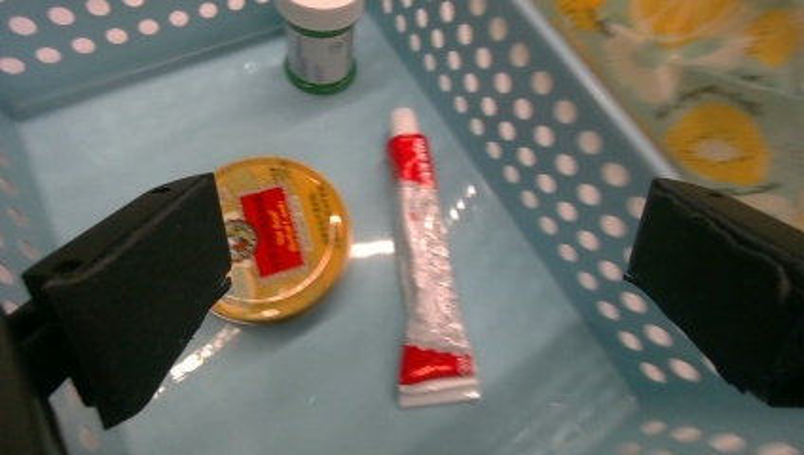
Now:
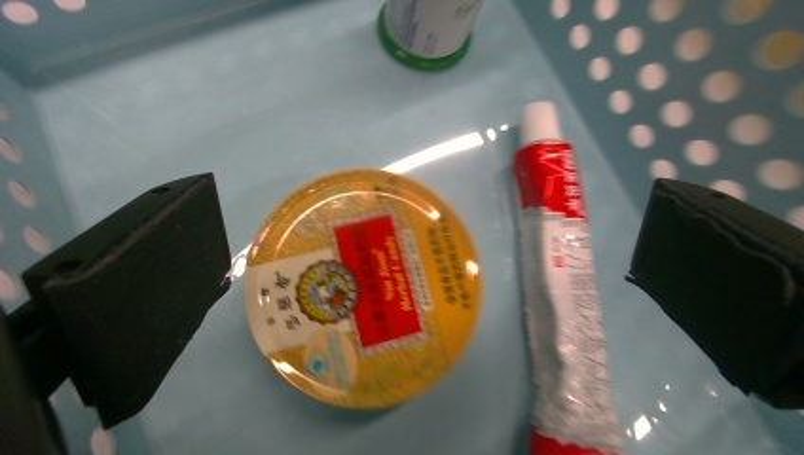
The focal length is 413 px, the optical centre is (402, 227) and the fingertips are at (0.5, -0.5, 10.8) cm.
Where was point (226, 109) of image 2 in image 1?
[168, 127]
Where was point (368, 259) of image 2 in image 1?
[265, 217]
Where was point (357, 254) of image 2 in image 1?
[257, 214]
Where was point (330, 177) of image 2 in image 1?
[237, 163]
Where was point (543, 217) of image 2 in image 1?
[402, 186]
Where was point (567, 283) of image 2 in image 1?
[421, 231]
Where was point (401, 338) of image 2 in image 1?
[288, 270]
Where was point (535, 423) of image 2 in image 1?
[401, 335]
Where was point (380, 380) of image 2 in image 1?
[272, 299]
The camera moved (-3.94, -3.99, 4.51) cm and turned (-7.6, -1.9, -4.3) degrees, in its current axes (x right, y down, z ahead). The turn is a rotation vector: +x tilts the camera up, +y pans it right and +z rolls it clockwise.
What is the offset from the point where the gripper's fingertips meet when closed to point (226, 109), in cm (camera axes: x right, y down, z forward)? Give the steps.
In image 1: (168, 127)
Lens distortion: small
With the camera's turn undone = (168, 127) rotated by (7.6, 1.9, 4.3) degrees = (186, 52)
Parallax in y = 52 - 109 = -57 px
Pixels from centre = 52 - 227 = -175 px
Depth = (focal length * move down - pixels from centre * move ahead) / parallax = (413 * (-3.99) - (-175) * 4.51) / (-57) = (-1647.87 - (-789.25)) / (-57) = -858.62 / (-57) = 15.1 cm
Right of the camera = (x - centre x) * depth / focal length = (226 - 402) * 15.1 / 413 = -6.4 cm
Down from the camera = (y - centre y) * depth / focal length = (109 - 227) * 15.1 / 413 = -4.3 cm
Offset = (right, down, depth) - fingertips = (-6.4, -4.3, 15.1) - (0.5, -0.5, 10.8) = (-6.9, -3.8, 4.3) cm
Between the fingers? no
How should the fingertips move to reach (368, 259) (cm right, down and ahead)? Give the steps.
In image 1: (265, 217)
Lens distortion: small
With the camera's turn undone = (265, 217) rotated by (7.6, 1.9, 4.3) degrees = (281, 152)
Parallax in y = 152 - 259 = -107 px
Pixels from centre = 152 - 227 = -75 px
Depth = (focal length * move down - pixels from centre * move ahead) / parallax = (413 * (-3.99) - (-75) * 4.51) / (-107) = (-1647.87 - (-338.25)) / (-107) = -1309.62 / (-107) = 12.2 cm
Right of the camera = (x - centre x) * depth / focal length = (368 - 402) * 12.2 / 413 = -1.0 cm
Down from the camera = (y - centre y) * depth / focal length = (259 - 227) * 12.2 / 413 = 0.9 cm
Offset = (right, down, depth) - fingertips = (-1.0, 0.9, 12.2) - (0.5, -0.5, 10.8) = (-1.5, 1.4, 1.4) cm
Between the fingers? maybe
